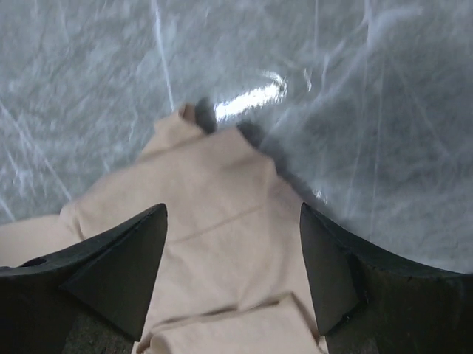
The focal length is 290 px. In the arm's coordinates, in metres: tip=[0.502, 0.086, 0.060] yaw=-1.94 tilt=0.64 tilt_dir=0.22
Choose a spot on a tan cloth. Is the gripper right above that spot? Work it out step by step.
Tan cloth: at (232, 256)
Going straight down, the gripper lands at: (258, 185)
Error right in the picture ≈ -0.020 m
Error up in the picture ≈ -0.060 m
Picture right, in the arm's axes = (cos(yaw), sin(yaw)) = (cos(-1.94), sin(-1.94)) = (-0.361, -0.933)
Picture up, in the arm's axes = (-sin(yaw), cos(yaw)) = (0.933, -0.361)
Move = error right · picture right + error up · picture up = -0.020 · (-0.361, -0.933) + (-0.060) · (0.933, -0.361) = (-0.049, 0.040) m
New position = tip + move = (0.502, 0.086) + (-0.049, 0.040) = (0.453, 0.126) m
Distance to move = √((-0.049)² + 0.040²) = 0.063 m
Lined up (within 0.02 m)? 0.063 ≥ 0.02, so no
